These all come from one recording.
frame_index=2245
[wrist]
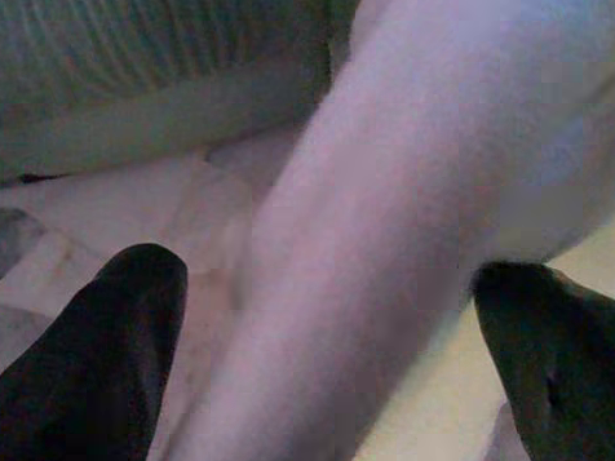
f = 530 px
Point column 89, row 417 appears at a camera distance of 6 centimeters.
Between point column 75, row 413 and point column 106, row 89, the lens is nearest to point column 75, row 413.
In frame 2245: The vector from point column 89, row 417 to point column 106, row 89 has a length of 60 centimeters.
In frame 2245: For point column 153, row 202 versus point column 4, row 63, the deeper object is point column 153, row 202.
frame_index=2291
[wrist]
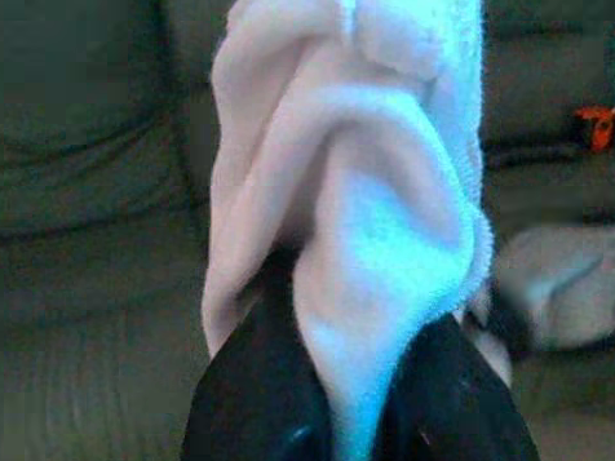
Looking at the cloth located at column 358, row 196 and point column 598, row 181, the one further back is point column 598, row 181.
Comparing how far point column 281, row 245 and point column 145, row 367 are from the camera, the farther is point column 145, row 367.
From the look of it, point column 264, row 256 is 8 centimeters from the camera.
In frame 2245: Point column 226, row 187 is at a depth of 85 centimeters.
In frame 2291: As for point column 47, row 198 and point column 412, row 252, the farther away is point column 47, row 198.
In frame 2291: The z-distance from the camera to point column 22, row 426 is 59 centimeters.
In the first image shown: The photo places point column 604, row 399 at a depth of 6 centimeters.
